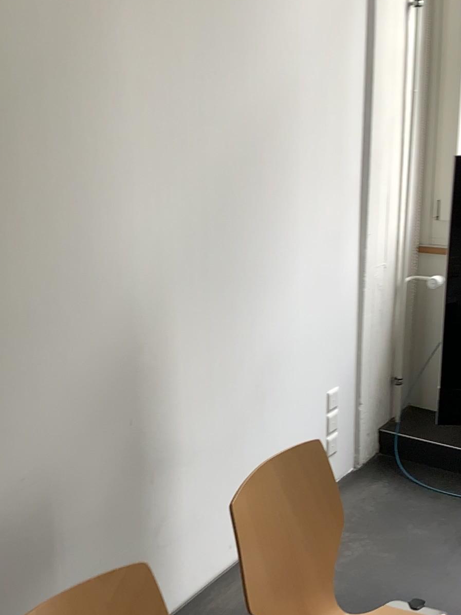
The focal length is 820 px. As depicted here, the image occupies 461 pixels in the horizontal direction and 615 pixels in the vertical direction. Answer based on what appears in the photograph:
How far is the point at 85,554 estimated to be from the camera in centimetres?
224

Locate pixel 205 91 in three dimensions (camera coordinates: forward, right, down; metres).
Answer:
(2.40, -0.07, -0.63)

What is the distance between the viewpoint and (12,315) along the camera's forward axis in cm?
192

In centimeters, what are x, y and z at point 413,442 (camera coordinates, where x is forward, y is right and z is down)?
(372, 82, 61)

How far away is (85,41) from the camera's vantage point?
1.99 meters

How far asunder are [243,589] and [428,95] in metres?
2.59

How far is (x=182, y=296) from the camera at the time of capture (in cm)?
245

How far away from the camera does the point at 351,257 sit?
130 inches

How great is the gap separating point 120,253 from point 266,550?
904 millimetres

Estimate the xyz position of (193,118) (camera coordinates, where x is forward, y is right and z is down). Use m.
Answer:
(2.37, -0.11, -0.54)

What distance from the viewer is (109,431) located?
2265 millimetres

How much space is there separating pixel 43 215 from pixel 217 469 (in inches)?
45.9

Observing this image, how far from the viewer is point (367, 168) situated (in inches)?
130

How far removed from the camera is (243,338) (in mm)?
2749

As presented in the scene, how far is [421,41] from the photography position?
352 centimetres
